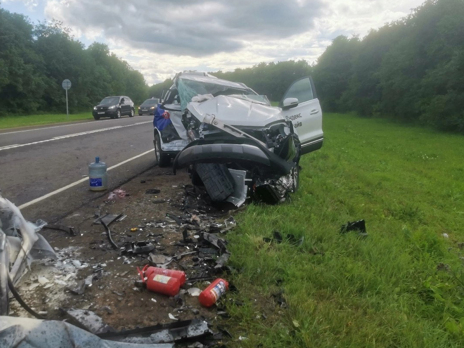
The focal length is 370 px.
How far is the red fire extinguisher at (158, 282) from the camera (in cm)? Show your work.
Edges: (137, 270), (185, 278)
Real size ≈ 38.3 cm
Size in pixels = sqrt((185 - 137)^2 + (278 - 270)^2) = 49 px
Depth = focal length * real size / size in pixels = 370 * 38.3 / 49 = 289.2 cm
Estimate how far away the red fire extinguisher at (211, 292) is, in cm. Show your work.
Edges: (201, 305), (226, 280)
Real size ≈ 26.2 cm
Size in pixels = sqrt((226 - 201)^2 + (305 - 280)^2) = 35 px
Depth = focal length * real size / size in pixels = 370 * 26.2 / 35 = 277.0 cm
